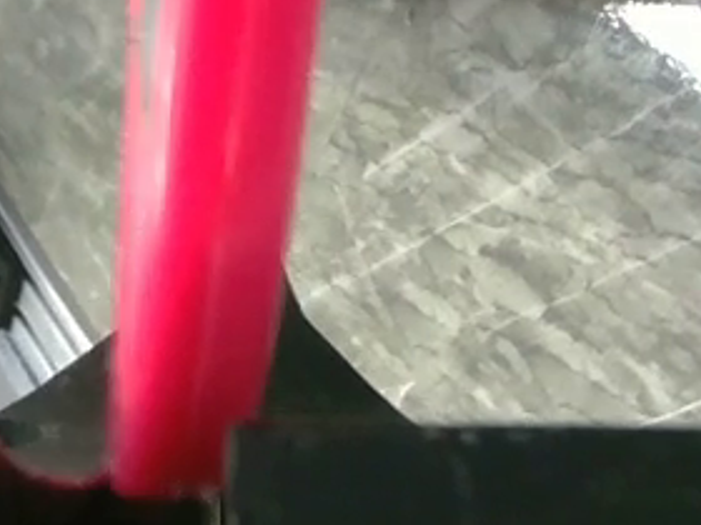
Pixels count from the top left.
pixel (622, 393) camera depth (centimetres) ... 29
depth reading for pixel (627, 276) (centimetres) ... 28
pixel (361, 253) camera depth (centimetres) ... 35
